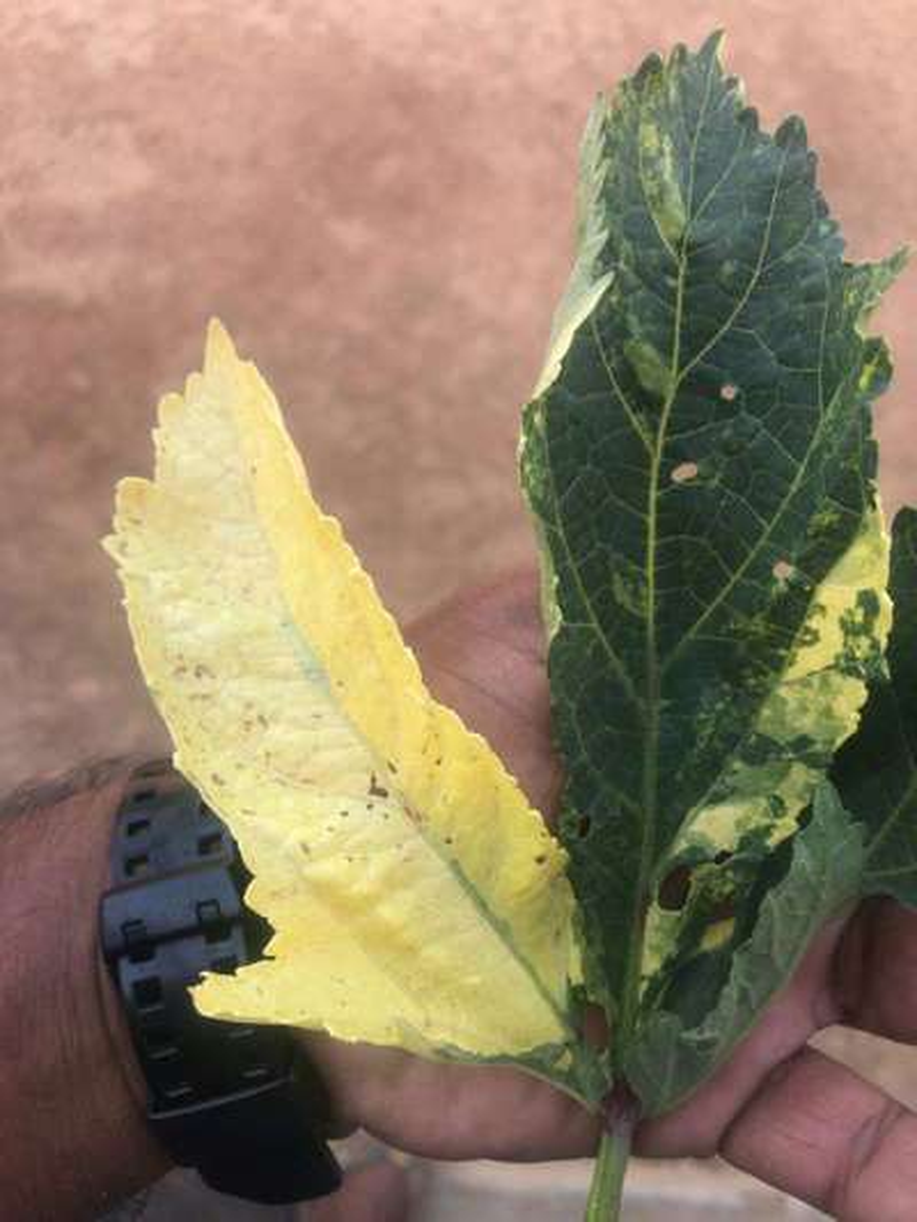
Q1. Tell me the distance from the viewpoint to the yellow leaf at pixel 333,757. Give it in mm. Answer in a sentence.
A1. The depth at the yellow leaf at pixel 333,757 is 302 mm.

Q2. Could you figure out which of the black wristwatch at pixel 184,1051 and the green leaf at pixel 704,523 is farther away? Answer in a sentence.
A2. For the black wristwatch at pixel 184,1051 versus the green leaf at pixel 704,523, the deeper object is the black wristwatch.

Q3. In the real world, how wide is the plant stem at pixel 613,1158? Give it in mm. Answer in a sentence.
A3. A gripper closing on the plant stem at pixel 613,1158 needs an opening of about 4 mm.

Q4. Length of the green leaf at pixel 704,523 (longest side)? Give it in mm. Answer in a sentence.
A4. The real-world length of the green leaf at pixel 704,523 comes to approximately 137 mm.

Q5. Let's figure out how wide the black wristwatch at pixel 184,1051 is. Give it in mm. Answer in a sentence.
A5. The real-world width of the black wristwatch at pixel 184,1051 is close to 25 mm.

